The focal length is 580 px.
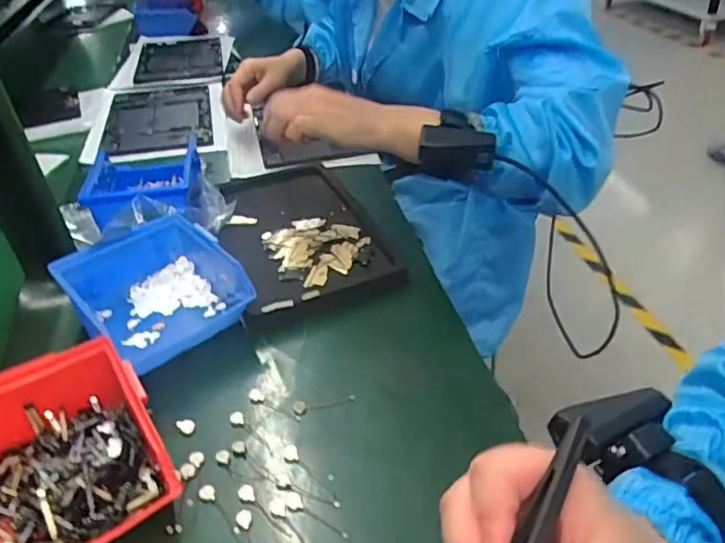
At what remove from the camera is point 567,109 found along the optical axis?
1.720 ft

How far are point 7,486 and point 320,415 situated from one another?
0.207 meters

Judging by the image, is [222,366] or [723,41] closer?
[222,366]

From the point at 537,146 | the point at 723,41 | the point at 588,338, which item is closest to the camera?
the point at 537,146

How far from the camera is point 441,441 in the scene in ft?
1.347

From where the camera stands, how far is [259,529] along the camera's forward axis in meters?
0.359

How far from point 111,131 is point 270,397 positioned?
56.4 cm

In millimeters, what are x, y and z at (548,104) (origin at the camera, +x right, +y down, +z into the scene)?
(167, -151, 519)

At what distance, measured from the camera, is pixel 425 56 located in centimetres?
66.4

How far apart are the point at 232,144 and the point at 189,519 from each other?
1.766 ft

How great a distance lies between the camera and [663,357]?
1.287m

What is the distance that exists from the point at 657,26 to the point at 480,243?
5.685 ft

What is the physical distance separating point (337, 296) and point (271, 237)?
12.8cm

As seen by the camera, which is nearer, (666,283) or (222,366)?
(222,366)

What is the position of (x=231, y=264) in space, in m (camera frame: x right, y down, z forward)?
(-0.109, -0.006, 0.481)

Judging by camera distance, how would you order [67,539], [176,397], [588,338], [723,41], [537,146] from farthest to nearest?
[723,41] > [588,338] > [537,146] > [176,397] > [67,539]

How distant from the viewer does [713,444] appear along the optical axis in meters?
0.315

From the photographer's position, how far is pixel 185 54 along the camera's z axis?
3.472 feet

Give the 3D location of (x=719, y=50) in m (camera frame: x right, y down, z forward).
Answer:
(1.207, -0.746, 1.947)

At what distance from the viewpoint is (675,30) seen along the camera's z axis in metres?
2.087

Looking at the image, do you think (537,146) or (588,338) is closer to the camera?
(537,146)

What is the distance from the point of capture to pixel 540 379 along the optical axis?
125.0 cm

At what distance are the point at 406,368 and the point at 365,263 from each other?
0.415 feet
